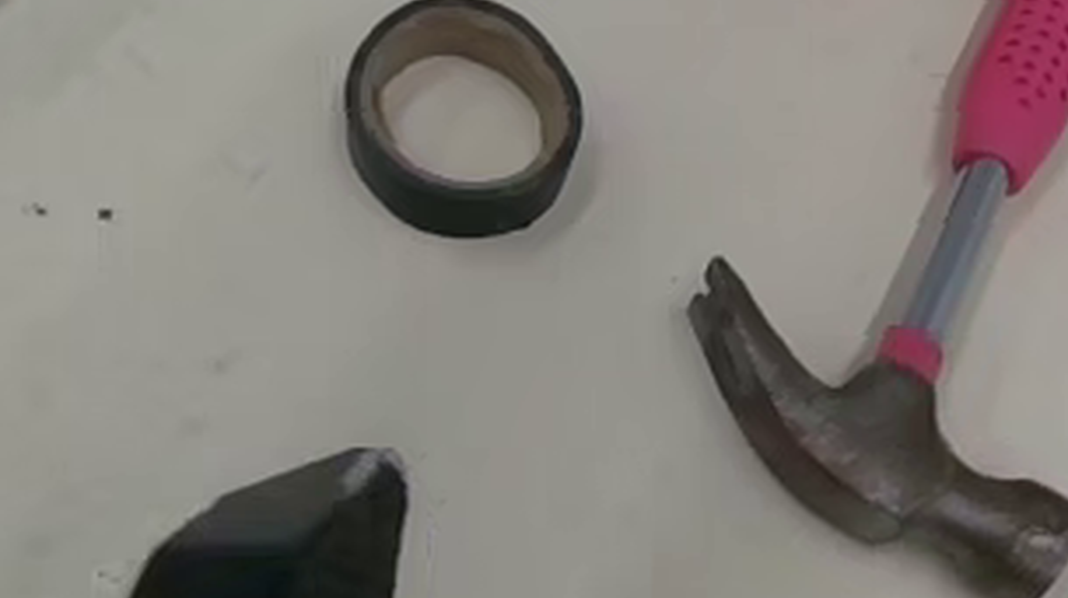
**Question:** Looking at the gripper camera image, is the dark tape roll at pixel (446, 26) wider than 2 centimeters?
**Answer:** Yes.

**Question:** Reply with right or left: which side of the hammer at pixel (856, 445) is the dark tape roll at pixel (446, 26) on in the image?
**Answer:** Left.

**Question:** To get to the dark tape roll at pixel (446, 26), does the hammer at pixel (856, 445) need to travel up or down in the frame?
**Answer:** Up.

